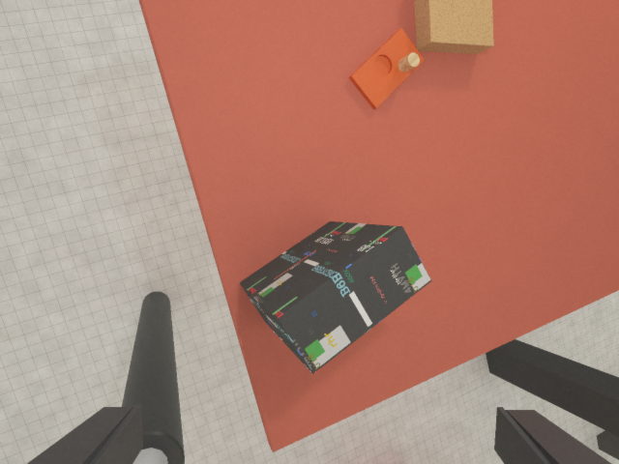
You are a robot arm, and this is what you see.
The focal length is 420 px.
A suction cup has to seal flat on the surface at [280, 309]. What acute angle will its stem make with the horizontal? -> 1°
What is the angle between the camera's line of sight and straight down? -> 20°
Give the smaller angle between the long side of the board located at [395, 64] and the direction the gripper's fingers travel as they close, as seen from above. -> 45°
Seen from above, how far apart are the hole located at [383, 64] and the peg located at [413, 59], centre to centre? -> 35 mm
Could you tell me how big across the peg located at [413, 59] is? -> 20 mm
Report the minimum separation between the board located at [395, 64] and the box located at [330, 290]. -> 181 mm
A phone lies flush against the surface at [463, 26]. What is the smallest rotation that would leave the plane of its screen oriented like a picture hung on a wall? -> 90°
